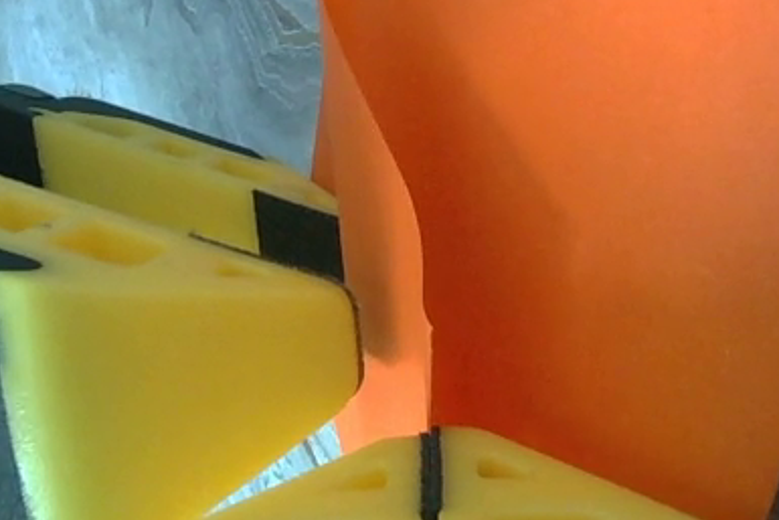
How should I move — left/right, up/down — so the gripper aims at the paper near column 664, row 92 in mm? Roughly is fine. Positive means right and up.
[23, 46]

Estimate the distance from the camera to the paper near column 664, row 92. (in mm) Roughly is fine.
78

